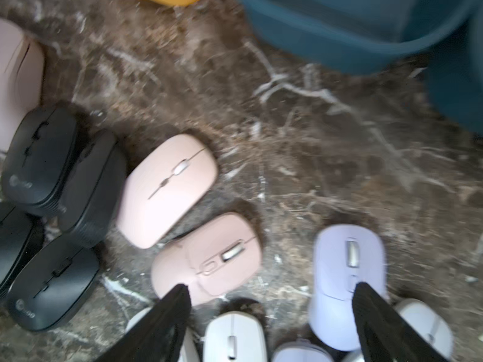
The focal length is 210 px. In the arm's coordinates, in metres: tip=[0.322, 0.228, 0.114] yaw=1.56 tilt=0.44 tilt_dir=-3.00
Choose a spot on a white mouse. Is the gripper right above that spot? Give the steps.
White mouse: at (234, 333)
Spot straight below the gripper: (279, 229)
Gap right in the image ≈ -0.039 m
Gap up in the image ≈ -0.084 m
Image right, in the arm's axes = (cos(yaw), sin(yaw)) = (cos(1.56), sin(1.56)) = (0.011, 1.000)
Image up, in the arm's axes = (-sin(yaw), cos(yaw)) = (-1.000, 0.011)
Move = gap right * image right + gap up * image up = -0.039 * (0.011, 1.000) + (-0.084) * (-1.000, 0.011) = (0.084, -0.040) m
Target = tip + move = (0.322, 0.228) + (0.084, -0.040) = (0.406, 0.188) m
Distance to move = sqrt(0.084^2 + (-0.040)^2) = 0.093 m
Lined up (within 0.02 m)? 0.093 >= 0.02, so no
